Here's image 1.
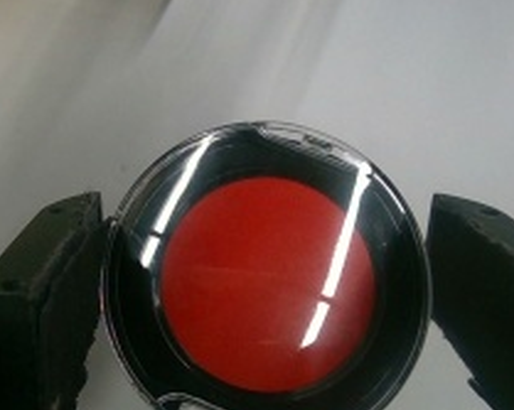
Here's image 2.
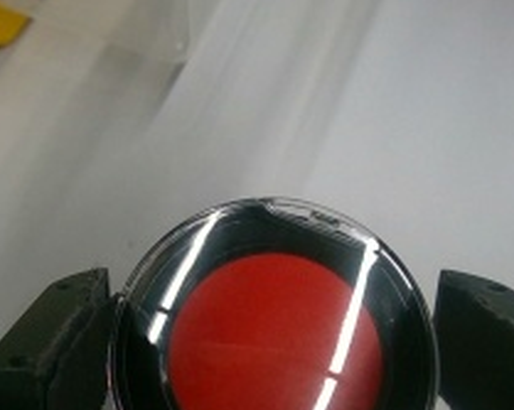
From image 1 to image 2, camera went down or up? up
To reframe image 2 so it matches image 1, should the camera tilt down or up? down
